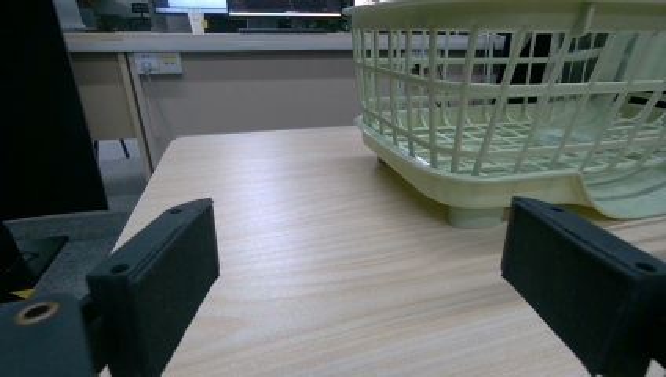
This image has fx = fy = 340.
The distance between the lens and the spot at x=33, y=115 is 1.08 m.
The spot at x=123, y=203 lies at a distance from the spot at x=310, y=266 of about 1.73 m.
The spot at x=220, y=327 and the spot at x=269, y=344 are 0.03 m apart.
Depth-wise, of the spot at x=269, y=344 and the spot at x=85, y=203, the nearer is the spot at x=269, y=344.
Looking through the camera, the spot at x=220, y=327 is about 0.16 m away.
From the viewpoint of this photo, the spot at x=123, y=203 is 1.63 m away.
